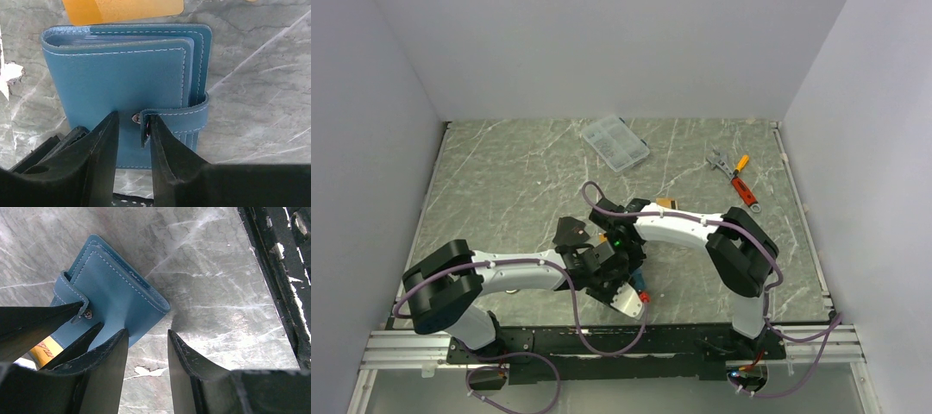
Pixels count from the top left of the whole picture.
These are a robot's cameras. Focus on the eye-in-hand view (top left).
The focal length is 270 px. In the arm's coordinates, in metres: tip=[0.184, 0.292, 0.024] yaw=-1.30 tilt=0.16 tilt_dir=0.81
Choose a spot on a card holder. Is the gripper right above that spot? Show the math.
Card holder: at (123, 70)
Spot straight below the gripper: (132, 118)
Offset right in the image ~ -0.003 m
Offset up in the image ~ 0.033 m
Image right, in the arm's axes = (cos(yaw), sin(yaw)) = (cos(-1.30), sin(-1.30)) = (0.267, -0.964)
Image up, in the arm's axes = (-sin(yaw), cos(yaw)) = (0.964, 0.267)
Move = offset right * image right + offset up * image up = -0.003 * (0.267, -0.964) + 0.033 * (0.964, 0.267) = (0.031, 0.012) m
Goal = tip + move = (0.184, 0.292) + (0.031, 0.012) = (0.215, 0.304) m
Distance to move = sqrt(0.031**2 + 0.012**2) = 0.033 m
Lined up (within 0.02 m)? 0.033 >= 0.02, so no
